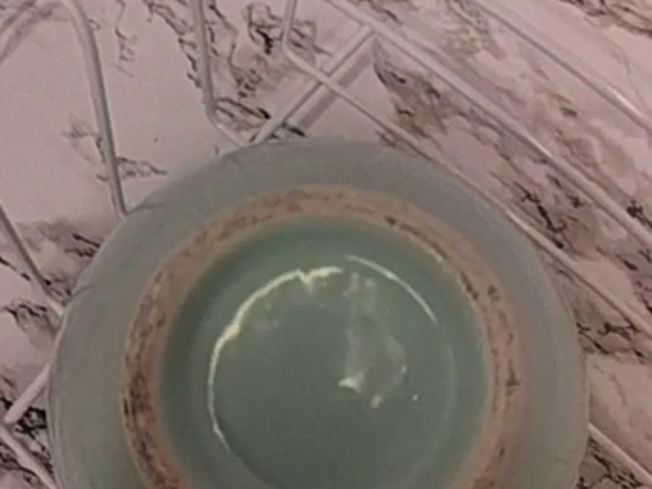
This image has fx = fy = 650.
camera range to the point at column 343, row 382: 84 millimeters
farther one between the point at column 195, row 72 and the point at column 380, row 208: the point at column 195, row 72
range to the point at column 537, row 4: 202 millimeters
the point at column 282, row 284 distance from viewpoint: 86 millimeters
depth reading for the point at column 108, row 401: 81 millimeters
